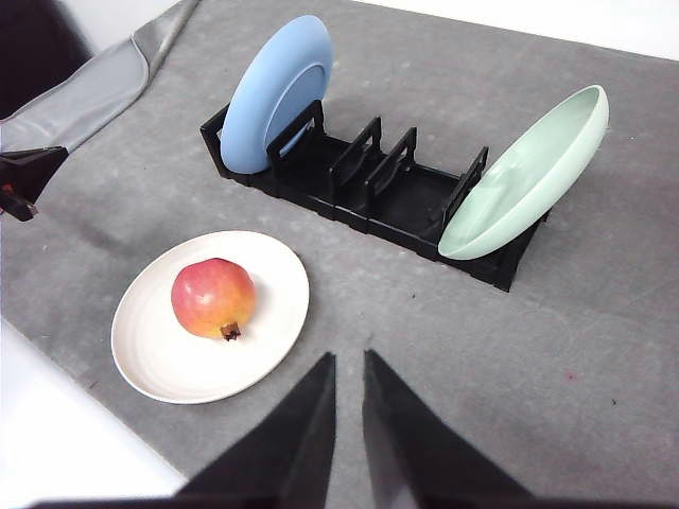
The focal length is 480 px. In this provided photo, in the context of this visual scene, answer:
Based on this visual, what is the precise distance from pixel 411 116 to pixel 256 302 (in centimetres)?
35.4

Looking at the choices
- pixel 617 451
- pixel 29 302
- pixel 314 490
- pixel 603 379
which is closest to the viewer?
pixel 314 490

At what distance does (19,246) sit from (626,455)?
2.295ft

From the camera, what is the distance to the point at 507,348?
1.473 ft

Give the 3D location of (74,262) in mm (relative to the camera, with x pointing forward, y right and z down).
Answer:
(584, -332, 11)

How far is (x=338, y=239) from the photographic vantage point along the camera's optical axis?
558 millimetres

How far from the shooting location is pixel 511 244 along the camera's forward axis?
0.438 meters

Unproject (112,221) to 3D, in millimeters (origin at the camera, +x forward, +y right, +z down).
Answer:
(621, -304, -41)

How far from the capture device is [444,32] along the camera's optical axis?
0.810m

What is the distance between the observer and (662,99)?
0.637 meters

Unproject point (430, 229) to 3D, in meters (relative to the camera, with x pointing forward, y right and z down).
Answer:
(0.535, 0.091, -0.026)

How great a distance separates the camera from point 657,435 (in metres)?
0.388

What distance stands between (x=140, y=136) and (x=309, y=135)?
0.927ft

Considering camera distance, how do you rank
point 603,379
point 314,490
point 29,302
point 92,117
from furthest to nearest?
point 92,117, point 29,302, point 603,379, point 314,490

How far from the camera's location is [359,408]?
0.431 metres

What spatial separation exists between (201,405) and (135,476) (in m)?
0.077

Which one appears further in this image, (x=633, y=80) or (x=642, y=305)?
(x=633, y=80)

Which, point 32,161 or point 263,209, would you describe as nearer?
point 32,161

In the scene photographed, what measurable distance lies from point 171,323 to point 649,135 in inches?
24.00

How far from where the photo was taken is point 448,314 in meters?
0.479

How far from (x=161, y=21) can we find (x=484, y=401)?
91.1cm

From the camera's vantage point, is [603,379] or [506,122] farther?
[506,122]

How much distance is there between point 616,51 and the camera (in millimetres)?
716
